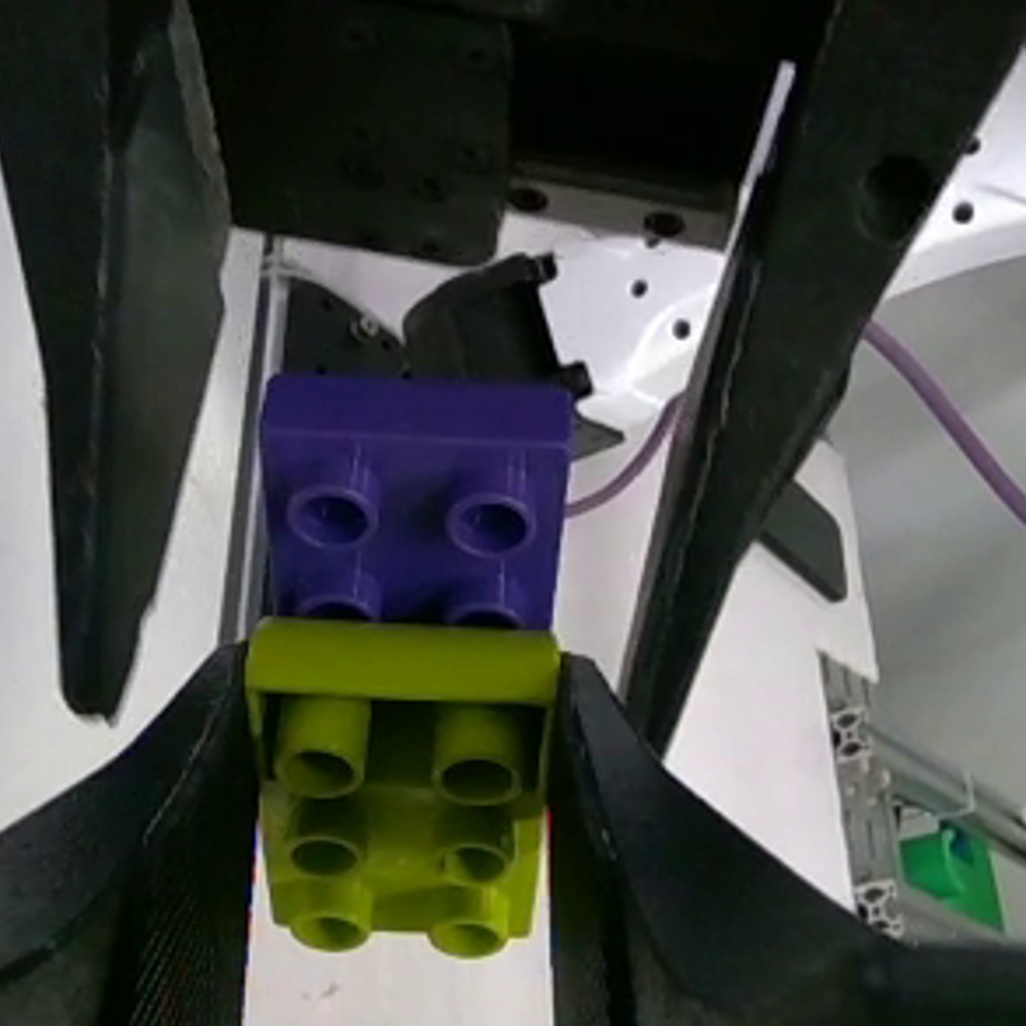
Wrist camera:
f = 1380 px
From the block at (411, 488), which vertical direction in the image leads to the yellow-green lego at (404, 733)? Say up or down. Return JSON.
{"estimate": "down"}
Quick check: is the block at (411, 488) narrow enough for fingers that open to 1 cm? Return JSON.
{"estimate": false}
